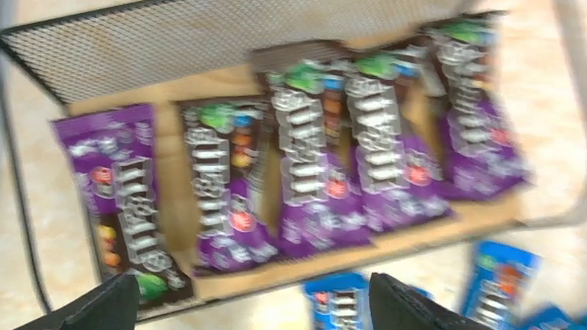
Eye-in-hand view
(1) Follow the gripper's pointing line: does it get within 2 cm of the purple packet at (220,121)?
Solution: no
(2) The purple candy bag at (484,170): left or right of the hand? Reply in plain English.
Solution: Right, as far as I can tell.
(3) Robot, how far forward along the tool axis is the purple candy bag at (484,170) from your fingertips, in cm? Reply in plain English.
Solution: 12.1 cm from the fingertips.
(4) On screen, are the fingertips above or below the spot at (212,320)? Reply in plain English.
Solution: In the image, the fingertips are above the spot at (212,320).
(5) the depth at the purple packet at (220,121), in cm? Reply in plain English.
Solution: Approximately 27.1 cm.
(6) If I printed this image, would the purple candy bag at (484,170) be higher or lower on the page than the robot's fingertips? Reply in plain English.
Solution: In the image, the purple candy bag at (484,170) appears higher than the robot's fingertips.
